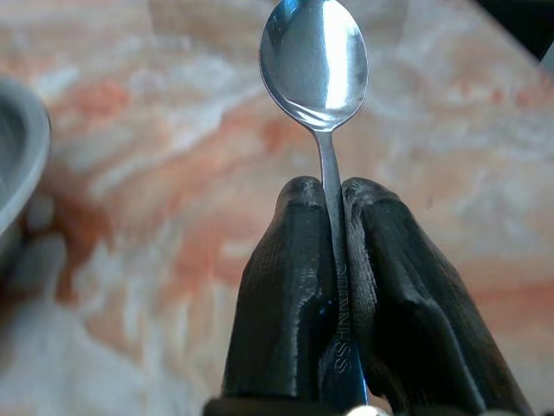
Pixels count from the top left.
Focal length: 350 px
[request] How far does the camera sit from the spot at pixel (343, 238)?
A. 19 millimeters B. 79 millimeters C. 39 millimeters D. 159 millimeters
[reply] B. 79 millimeters
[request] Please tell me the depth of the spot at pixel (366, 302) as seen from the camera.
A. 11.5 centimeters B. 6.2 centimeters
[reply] B. 6.2 centimeters
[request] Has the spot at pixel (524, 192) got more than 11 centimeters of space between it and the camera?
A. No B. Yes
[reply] B. Yes
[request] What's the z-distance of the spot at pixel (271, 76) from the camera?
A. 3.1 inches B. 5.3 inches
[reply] B. 5.3 inches
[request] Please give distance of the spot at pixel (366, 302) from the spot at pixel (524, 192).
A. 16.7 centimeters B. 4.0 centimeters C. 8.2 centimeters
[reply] A. 16.7 centimeters
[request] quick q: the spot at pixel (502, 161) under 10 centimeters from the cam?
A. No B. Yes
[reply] A. No
